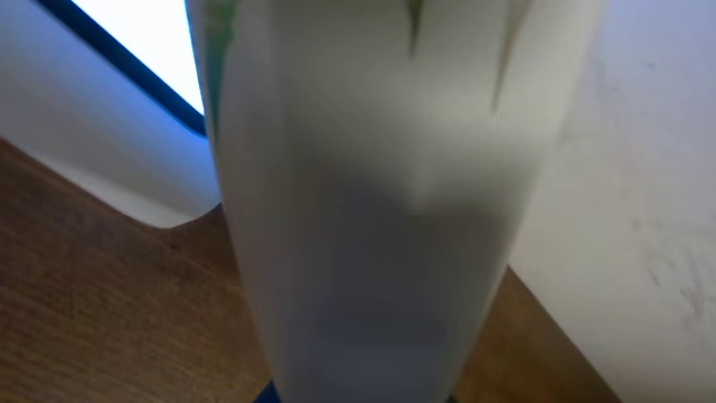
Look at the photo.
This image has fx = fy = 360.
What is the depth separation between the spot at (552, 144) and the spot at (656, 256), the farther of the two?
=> 1.8 inches
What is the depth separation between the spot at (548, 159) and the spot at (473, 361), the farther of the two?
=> 3.6 inches
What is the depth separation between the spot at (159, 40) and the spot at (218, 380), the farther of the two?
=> 2.7 inches
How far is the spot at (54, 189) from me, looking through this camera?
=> 5.4 inches
